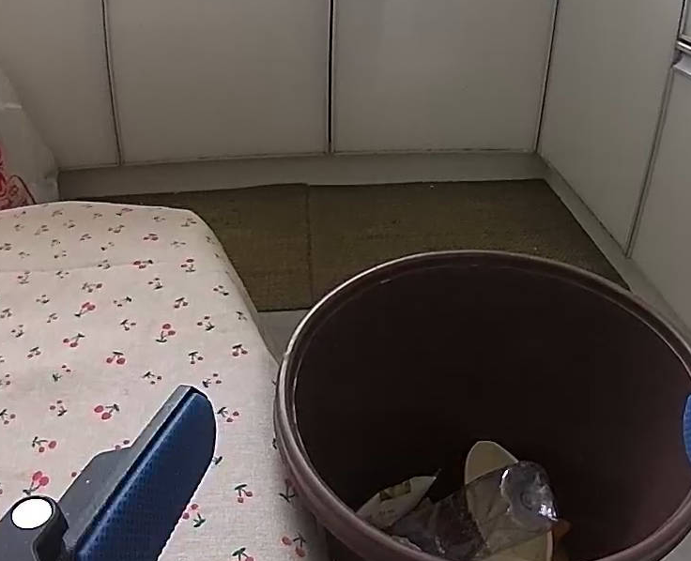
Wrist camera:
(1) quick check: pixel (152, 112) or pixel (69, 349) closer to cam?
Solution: Pixel (69, 349).
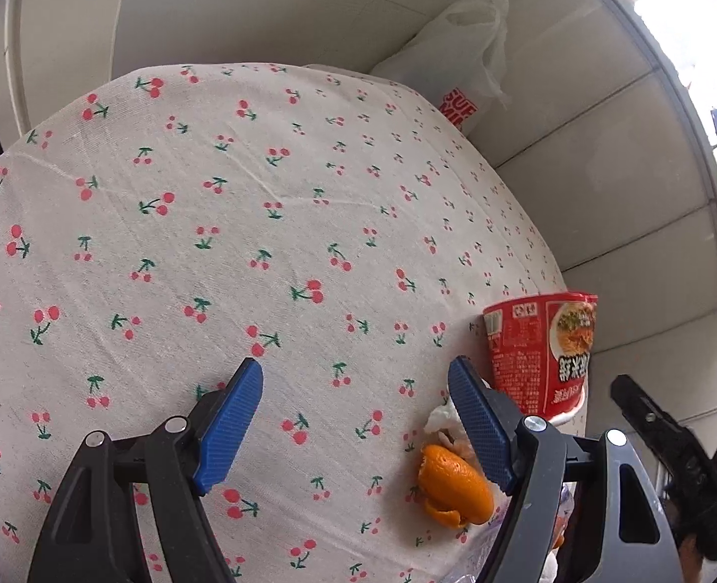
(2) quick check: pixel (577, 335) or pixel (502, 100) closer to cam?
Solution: Pixel (577, 335).
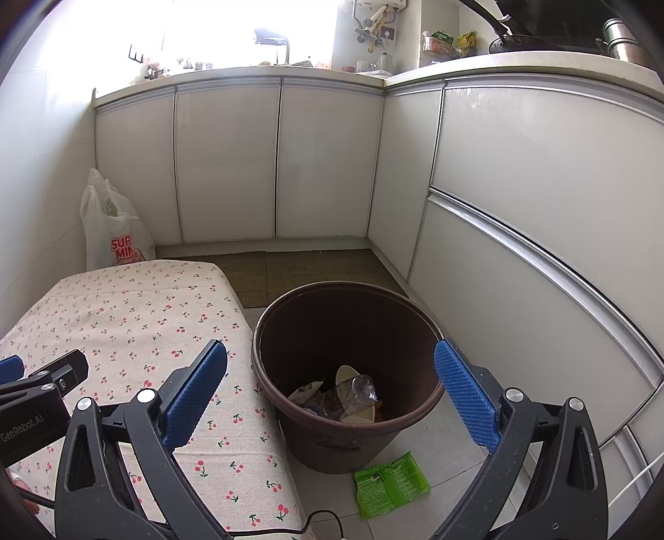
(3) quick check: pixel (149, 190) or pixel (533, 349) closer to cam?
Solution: Pixel (533, 349).
